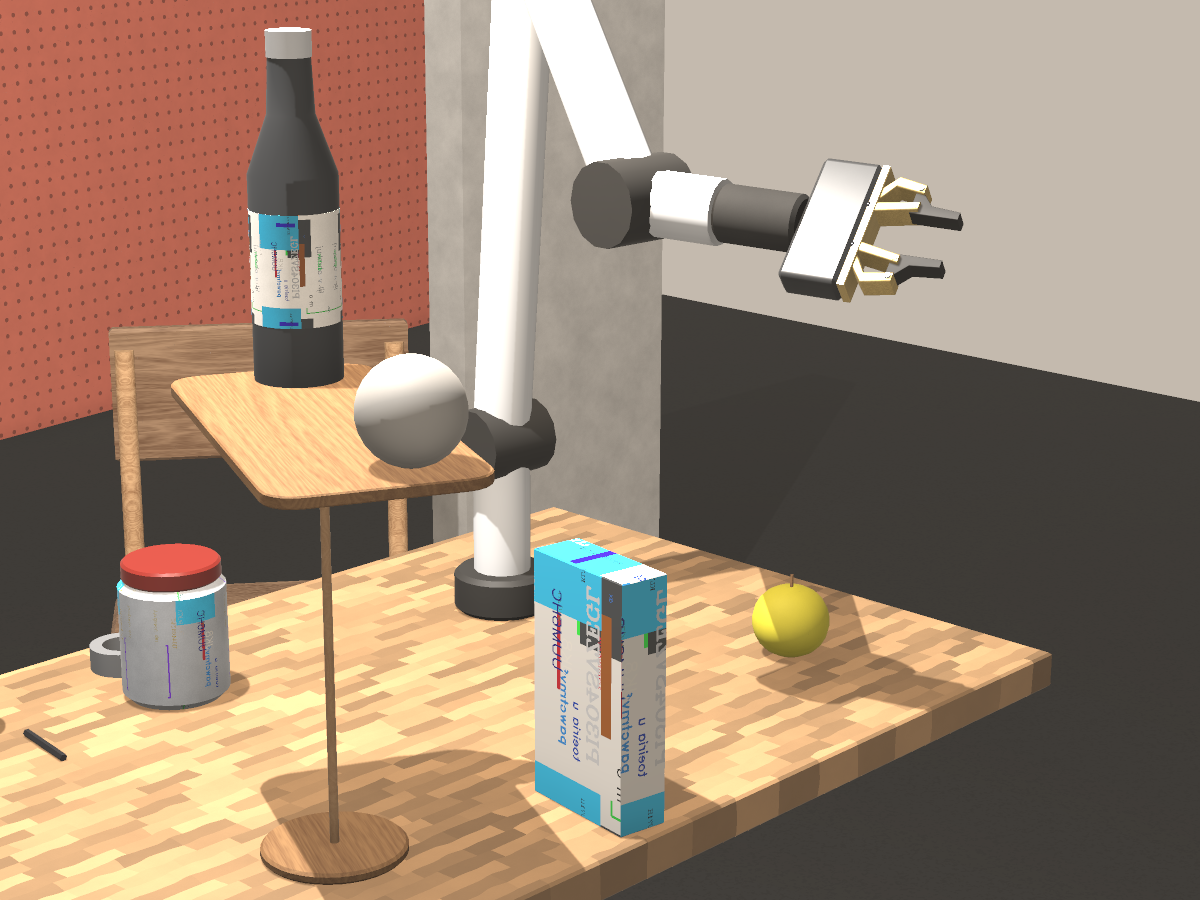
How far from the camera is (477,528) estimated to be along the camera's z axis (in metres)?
1.962

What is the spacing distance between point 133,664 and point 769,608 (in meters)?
0.499

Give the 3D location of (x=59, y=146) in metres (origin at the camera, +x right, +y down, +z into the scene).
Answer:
(-1.356, -0.762, 5.843)

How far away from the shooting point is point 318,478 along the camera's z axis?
4.390 ft

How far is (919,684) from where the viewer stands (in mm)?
1825

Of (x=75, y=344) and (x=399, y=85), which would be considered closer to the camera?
(x=75, y=344)

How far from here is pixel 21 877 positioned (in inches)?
58.97

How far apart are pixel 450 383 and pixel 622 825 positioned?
376 mm

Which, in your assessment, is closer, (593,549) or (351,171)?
(593,549)

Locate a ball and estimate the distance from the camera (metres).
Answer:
(411, 411), 1.320 metres

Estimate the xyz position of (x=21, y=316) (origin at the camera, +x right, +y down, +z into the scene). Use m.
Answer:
(-1.450, -0.335, 5.835)

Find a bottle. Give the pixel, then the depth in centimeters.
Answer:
(294, 228), 150.8 centimeters

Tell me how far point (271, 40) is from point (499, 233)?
412 millimetres

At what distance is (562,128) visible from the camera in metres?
3.736

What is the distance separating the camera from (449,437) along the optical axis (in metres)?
1.335

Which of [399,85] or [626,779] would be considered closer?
[626,779]

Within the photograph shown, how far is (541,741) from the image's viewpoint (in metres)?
1.612

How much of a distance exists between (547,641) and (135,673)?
36.4cm

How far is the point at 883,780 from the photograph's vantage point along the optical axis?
3867 mm
